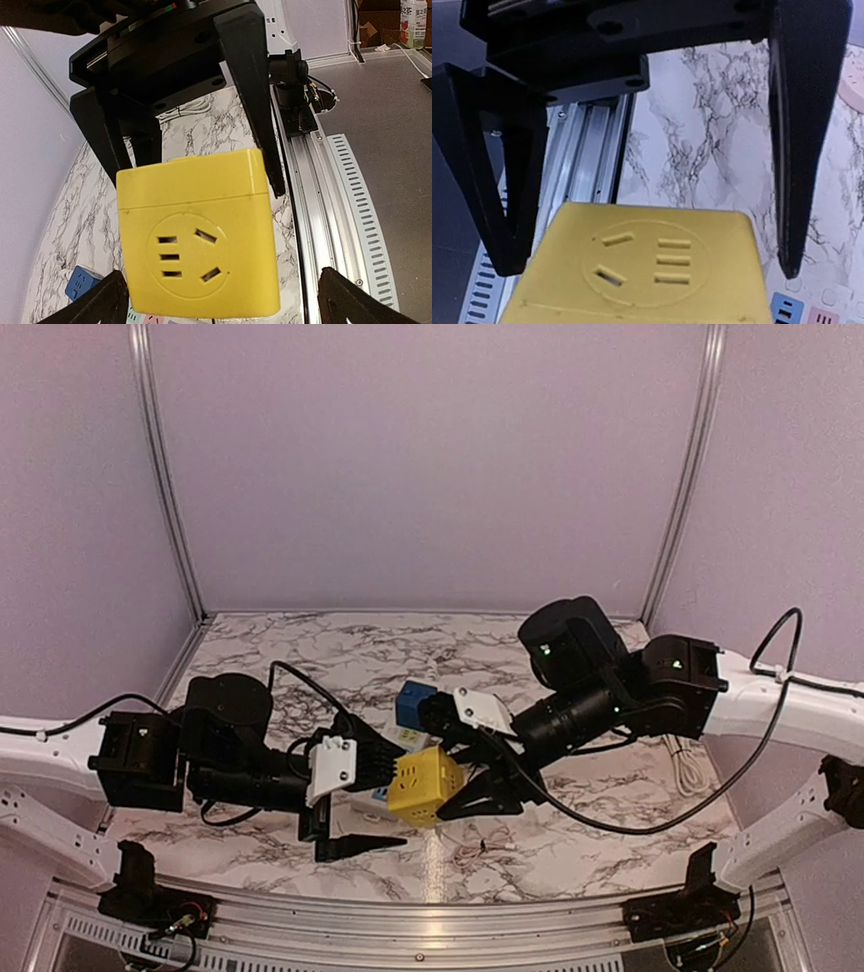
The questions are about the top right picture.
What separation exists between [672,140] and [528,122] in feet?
1.007

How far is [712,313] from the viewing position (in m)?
0.071

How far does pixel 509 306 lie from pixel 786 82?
0.081m

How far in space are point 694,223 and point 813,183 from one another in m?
0.034

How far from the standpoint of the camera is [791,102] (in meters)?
0.086

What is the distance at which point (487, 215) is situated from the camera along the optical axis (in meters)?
0.116

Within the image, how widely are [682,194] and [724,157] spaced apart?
0.241ft

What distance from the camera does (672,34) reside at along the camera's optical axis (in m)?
0.133

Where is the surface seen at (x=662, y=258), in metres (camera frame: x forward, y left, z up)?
(0.086, -0.003, -0.023)

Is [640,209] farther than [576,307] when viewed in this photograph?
Yes

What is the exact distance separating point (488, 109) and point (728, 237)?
0.091 metres

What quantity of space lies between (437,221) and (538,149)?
0.294m

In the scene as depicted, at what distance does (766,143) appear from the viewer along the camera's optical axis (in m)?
0.452

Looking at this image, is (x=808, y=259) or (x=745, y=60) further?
(x=745, y=60)

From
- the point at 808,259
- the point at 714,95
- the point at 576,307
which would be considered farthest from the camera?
the point at 714,95

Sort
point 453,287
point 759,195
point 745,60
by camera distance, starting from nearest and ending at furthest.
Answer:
point 453,287 < point 759,195 < point 745,60

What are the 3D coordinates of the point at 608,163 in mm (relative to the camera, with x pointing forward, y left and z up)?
(422, 44, -1)

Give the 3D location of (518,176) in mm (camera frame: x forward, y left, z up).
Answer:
(145, 52, -5)

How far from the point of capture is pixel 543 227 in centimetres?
37.3

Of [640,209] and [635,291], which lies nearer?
[635,291]

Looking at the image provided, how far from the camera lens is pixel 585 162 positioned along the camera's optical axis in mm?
422

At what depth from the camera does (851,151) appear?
1.500 feet

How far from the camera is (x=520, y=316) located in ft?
0.222
